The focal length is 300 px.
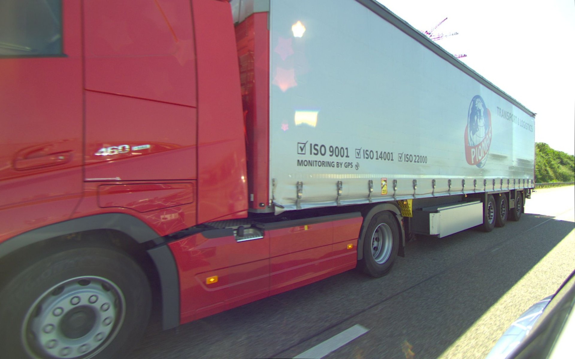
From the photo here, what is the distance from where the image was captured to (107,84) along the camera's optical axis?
2.11 m

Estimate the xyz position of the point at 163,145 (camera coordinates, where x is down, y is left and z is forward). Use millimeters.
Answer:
(-234, 957, 2366)

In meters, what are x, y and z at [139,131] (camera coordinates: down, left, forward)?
(-0.32, 1.09, 2.25)

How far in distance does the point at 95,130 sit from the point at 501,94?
1007 cm

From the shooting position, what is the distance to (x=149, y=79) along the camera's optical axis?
7.58 ft

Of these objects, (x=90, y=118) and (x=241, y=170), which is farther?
(x=241, y=170)

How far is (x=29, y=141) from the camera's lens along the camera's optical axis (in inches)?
74.3

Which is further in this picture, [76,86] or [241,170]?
[241,170]

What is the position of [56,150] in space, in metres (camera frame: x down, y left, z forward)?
(-0.16, 1.49, 1.95)

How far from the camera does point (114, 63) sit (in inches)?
94.2

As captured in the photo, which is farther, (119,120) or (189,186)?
(189,186)

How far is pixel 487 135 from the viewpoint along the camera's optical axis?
24.8 ft

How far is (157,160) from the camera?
2.35 m

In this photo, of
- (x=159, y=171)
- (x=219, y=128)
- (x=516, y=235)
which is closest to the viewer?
(x=159, y=171)

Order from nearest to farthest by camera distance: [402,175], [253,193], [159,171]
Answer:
[159,171] → [253,193] → [402,175]

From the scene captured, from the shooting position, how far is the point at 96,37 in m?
1.91

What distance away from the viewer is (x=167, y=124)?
239 cm

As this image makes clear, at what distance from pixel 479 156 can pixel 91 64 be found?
803 cm

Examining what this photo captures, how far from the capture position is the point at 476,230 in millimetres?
8088

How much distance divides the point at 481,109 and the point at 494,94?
1.47 m

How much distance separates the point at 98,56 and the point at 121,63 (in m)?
0.44

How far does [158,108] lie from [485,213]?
829cm

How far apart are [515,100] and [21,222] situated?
12162mm
